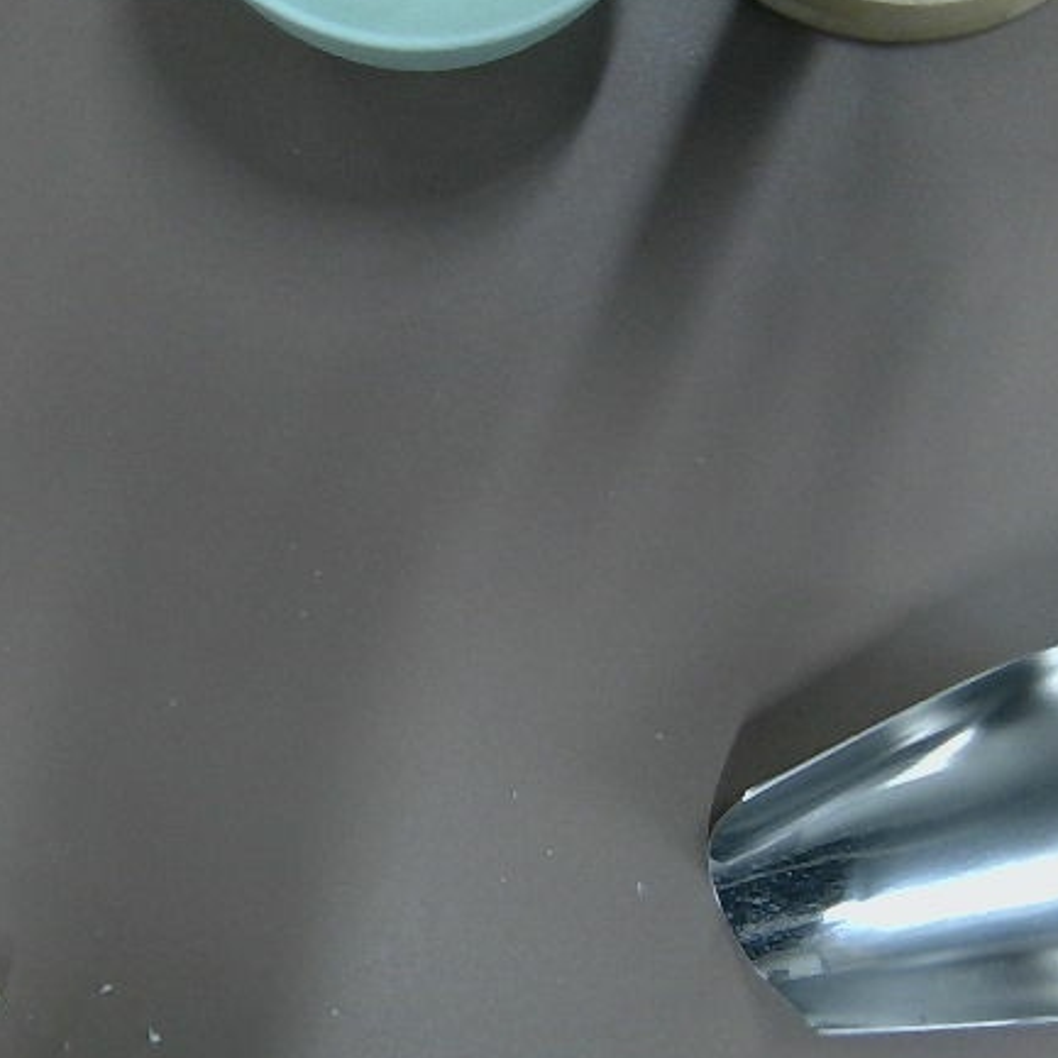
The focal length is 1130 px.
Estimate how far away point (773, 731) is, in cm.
31.3
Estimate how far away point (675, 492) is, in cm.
31.0
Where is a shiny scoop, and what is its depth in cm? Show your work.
Location: (998, 839)
Edge pixels: (969, 679), (990, 1028)
Span in pixels = √((990 - 969)² + (1028 - 679)²) = 350 px
True span ≈ 9.4 cm
Depth = focal length × true span / span in pixels = 1130 × 9.4 / 350 = 30.3 cm
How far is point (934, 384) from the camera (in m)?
0.31
